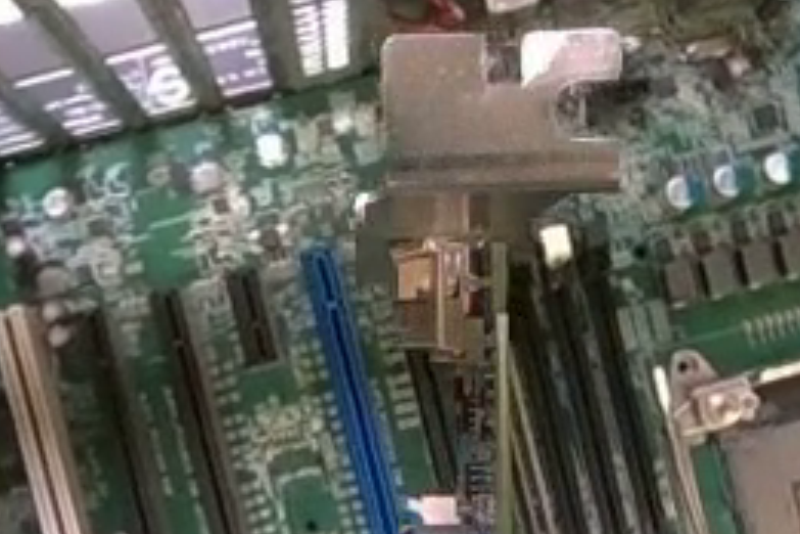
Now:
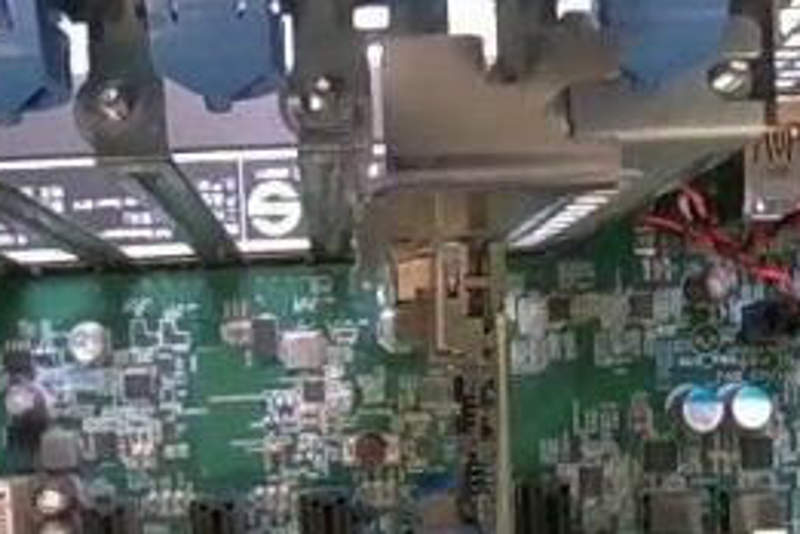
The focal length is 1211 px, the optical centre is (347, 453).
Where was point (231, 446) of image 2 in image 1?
[171, 256]
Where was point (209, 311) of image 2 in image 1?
[137, 165]
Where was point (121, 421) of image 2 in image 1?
[91, 255]
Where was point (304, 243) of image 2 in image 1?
[194, 102]
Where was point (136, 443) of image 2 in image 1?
[105, 268]
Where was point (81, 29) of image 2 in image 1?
out of view
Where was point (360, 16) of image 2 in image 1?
out of view
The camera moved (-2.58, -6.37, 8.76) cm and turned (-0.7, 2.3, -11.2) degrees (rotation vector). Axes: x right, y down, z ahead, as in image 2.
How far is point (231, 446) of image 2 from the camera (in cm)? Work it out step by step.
Match in image 1: (171, 256)
Lens distortion: small
With the camera's turn undone = (171, 256) rotated by (0.7, -2.3, 11.2) degrees = (164, 204)
Parallax in y = 204 - 446 = -242 px
Pixels from centre = 204 - 453 = -249 px
Depth = (focal length × move down - pixels from centre × move ahead) / parallax = (1211 × (-6.37) - (-249) × 8.76) / (-242) = (-7714.07 - (-2181.24)) / (-242) = -5532.83 / (-242) = 22.9 cm
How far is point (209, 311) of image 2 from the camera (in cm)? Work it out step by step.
Match in image 1: (137, 165)
Lens distortion: small
With the camera's turn undone = (137, 165) rotated by (0.7, -2.3, 11.2) degrees = (148, 107)
Parallax in y = 107 - 311 = -204 px
Pixels from centre = 107 - 453 = -346 px
Depth = (focal length × move down - pixels from centre × move ahead) / parallax = (1211 × (-6.37) - (-346) × 8.76) / (-204) = (-7714.07 - (-3030.96)) / (-204) = -4683.11 / (-204) = 23.0 cm
